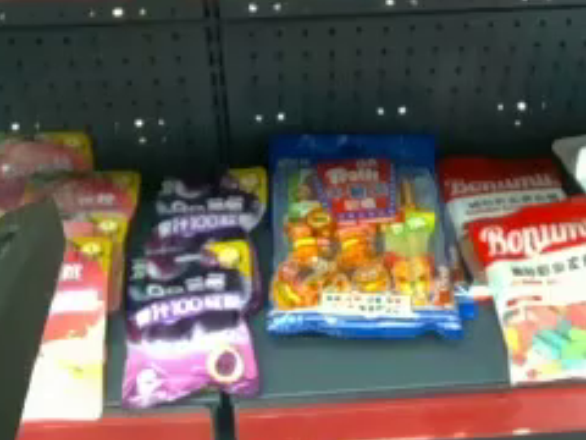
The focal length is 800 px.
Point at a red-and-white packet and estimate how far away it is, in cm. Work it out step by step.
Pixel: (543, 248)
Edge pixels: (535, 206), (584, 378)
Apparent size = √((584 − 535)² + (378 − 206)²) = 179 px
Actual size ≈ 15.7 cm
Depth = focal length × actual size ÷ apparent size = 800 × 15.7 ÷ 179 = 70.2 cm
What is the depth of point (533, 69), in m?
0.76
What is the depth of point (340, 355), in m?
0.65
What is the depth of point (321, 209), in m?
0.71
